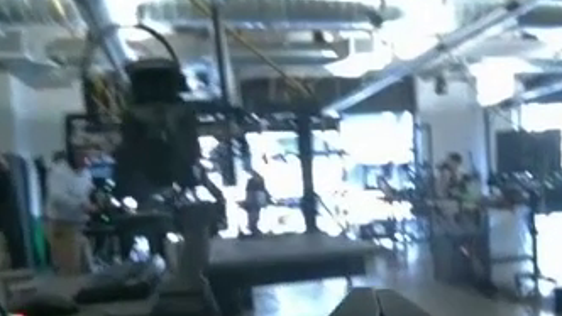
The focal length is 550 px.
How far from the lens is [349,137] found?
5.11 meters

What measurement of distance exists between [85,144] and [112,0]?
4.22m

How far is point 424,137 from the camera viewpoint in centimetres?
501.9

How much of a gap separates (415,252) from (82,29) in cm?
337.2

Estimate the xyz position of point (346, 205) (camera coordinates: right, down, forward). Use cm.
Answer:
(61.5, 44.7, 507.1)

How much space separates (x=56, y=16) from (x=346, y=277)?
13.137 ft

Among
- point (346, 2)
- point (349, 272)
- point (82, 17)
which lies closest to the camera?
point (349, 272)

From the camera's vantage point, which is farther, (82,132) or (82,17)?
(82,17)

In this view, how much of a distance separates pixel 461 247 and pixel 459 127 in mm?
1104

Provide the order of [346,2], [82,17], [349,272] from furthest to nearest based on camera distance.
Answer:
[346,2]
[82,17]
[349,272]

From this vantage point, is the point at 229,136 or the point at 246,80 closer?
the point at 229,136

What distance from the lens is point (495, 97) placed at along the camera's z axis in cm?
503.3

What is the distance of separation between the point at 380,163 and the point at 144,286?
4062 millimetres

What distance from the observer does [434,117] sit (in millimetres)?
5034

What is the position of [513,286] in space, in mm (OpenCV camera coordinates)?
(2040, 1121, 4553)

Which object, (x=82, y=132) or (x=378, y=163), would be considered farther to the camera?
(x=378, y=163)

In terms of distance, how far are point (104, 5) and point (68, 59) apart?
52.0 centimetres

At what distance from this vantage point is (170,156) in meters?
0.56

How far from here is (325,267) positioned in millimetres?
1166

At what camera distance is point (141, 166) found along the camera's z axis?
1.890 feet

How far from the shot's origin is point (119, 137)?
1.872ft

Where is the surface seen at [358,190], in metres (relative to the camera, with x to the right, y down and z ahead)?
(0.726, 0.305, 5.077)

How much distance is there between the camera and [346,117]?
16.905 ft
